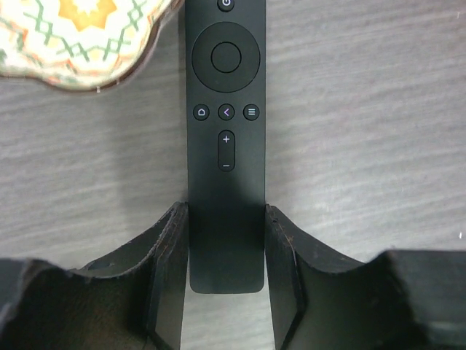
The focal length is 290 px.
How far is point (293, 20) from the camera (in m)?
0.146
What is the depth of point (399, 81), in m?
0.152
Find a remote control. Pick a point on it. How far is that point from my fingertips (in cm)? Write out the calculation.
Where the fingertips would meet: at (227, 211), depth ≈ 14.9 cm
Remote control: at (226, 29), depth ≈ 13.2 cm
Forward = object depth - fingertip depth = 13.2 - 14.9 = -1.7 cm
Right of the fingertips ≈ 0.0 cm
Down from the fingertips ≈ -8.6 cm
Total distance = sqrt(forward^2 + right^2 + down^2) = sqrt((-1.7)^2 + 0.0^2 + (-8.6)^2) = 8.8 cm
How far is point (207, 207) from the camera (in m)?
0.141
